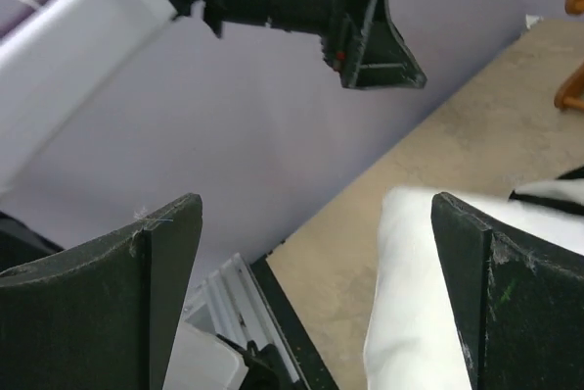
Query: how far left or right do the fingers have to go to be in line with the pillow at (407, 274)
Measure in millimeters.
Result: My estimate is 67 millimeters right.
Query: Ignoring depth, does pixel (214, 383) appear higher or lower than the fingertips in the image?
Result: In the image, pixel (214, 383) appears lower than the fingertips.
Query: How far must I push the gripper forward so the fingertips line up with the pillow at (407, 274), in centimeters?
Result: The pillow at (407, 274): 3.1 centimeters.
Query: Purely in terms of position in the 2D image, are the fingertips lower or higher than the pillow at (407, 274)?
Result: The fingertips are higher in the 2D image.
